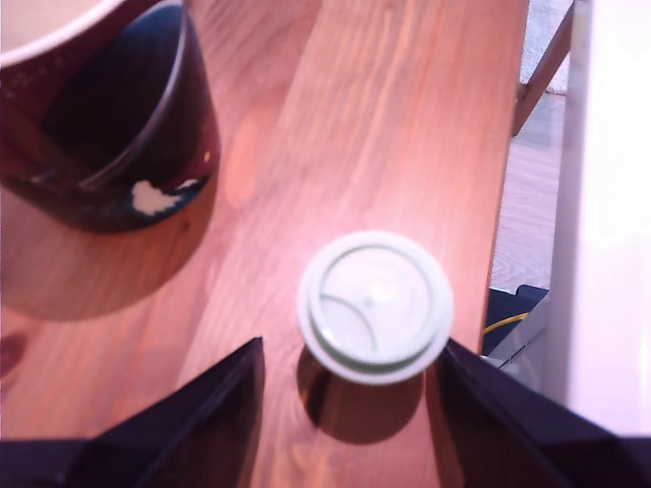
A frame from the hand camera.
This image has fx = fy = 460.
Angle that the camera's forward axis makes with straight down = 24 deg
